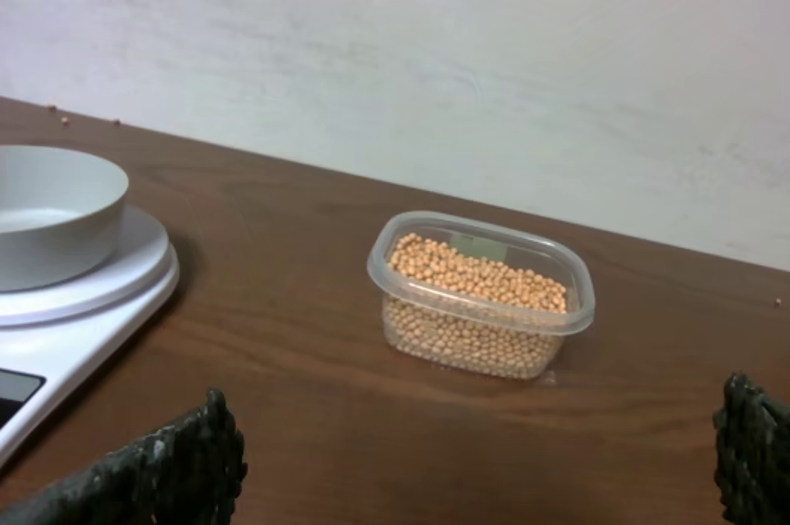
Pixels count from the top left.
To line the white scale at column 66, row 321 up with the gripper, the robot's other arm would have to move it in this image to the right.
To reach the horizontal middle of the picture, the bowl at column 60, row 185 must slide right.
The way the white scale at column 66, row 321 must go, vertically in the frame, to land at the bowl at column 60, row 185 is up.
